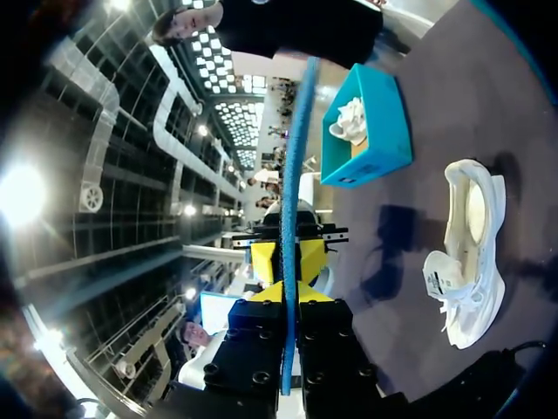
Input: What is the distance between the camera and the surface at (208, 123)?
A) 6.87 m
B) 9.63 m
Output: A) 6.87 m
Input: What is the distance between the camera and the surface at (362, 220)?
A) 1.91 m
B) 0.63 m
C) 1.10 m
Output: B) 0.63 m
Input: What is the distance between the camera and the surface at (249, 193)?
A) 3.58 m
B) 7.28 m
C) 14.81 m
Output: B) 7.28 m
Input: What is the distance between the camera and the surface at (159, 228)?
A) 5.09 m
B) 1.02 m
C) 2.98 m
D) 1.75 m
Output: A) 5.09 m
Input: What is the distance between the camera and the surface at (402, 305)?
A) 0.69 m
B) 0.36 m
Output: B) 0.36 m
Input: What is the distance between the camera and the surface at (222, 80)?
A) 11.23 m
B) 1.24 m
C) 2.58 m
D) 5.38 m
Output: D) 5.38 m
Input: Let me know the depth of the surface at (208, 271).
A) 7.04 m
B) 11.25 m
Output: A) 7.04 m
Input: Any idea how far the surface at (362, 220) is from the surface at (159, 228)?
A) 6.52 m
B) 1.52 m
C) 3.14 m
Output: A) 6.52 m
